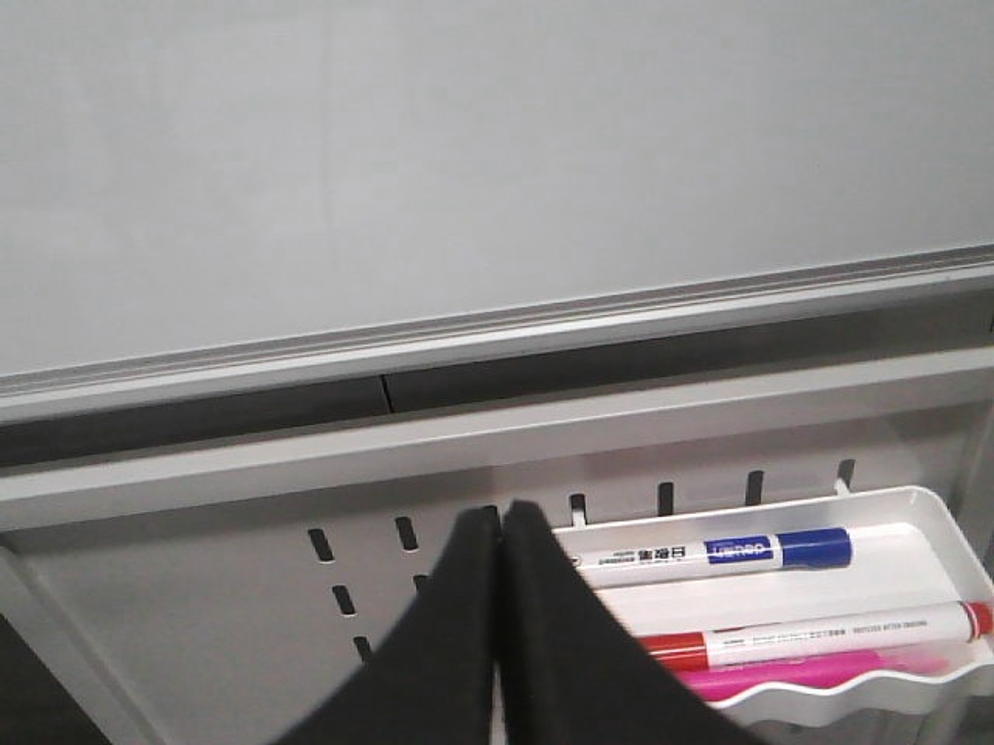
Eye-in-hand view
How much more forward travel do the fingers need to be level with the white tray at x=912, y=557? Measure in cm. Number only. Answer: 15.5
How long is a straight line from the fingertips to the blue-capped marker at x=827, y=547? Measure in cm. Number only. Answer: 22.7
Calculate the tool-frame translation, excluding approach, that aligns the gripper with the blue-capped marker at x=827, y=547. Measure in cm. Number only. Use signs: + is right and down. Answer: [12.9, 10.5]
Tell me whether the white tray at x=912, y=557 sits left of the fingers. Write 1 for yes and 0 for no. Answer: 0
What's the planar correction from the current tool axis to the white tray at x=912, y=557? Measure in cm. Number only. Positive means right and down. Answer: [16.3, 11.0]
